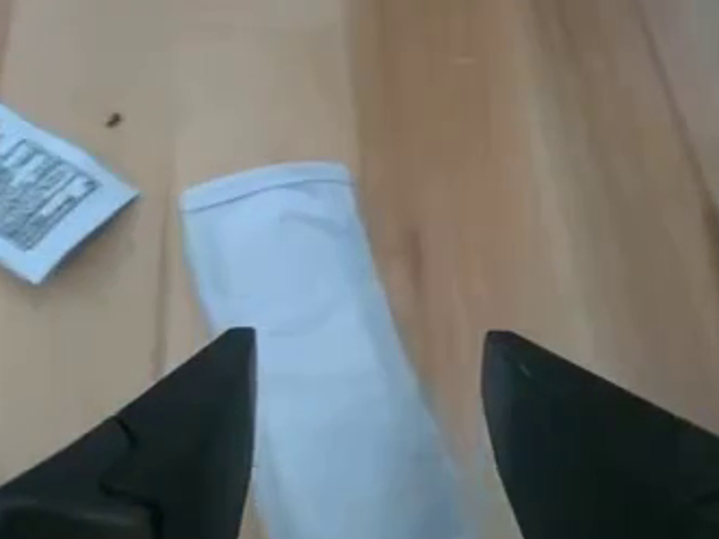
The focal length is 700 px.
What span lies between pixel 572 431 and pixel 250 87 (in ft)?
0.379

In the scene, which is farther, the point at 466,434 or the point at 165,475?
the point at 466,434

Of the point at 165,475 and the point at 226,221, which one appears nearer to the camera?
the point at 165,475

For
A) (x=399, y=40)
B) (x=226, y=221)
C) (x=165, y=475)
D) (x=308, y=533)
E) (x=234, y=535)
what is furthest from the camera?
(x=399, y=40)

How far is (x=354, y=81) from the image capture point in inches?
6.59

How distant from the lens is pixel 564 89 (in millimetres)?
169

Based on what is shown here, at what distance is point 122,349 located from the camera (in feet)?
0.456

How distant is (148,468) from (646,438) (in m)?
0.049

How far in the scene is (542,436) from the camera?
0.289 ft

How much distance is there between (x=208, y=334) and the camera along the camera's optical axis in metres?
0.141

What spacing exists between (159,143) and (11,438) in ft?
0.229

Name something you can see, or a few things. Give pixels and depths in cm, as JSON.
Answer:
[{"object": "blank white packet", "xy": [315, 364], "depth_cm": 13.9}, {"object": "table", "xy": [561, 83], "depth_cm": 17.0}]

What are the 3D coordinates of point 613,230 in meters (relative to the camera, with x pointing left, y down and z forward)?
(-0.054, -0.009, 0.155)

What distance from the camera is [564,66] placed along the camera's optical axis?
172mm

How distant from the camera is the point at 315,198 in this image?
0.154 m

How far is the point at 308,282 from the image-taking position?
14.5 cm

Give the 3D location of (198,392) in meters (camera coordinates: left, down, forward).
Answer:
(0.019, 0.014, 0.082)

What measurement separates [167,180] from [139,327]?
34 mm
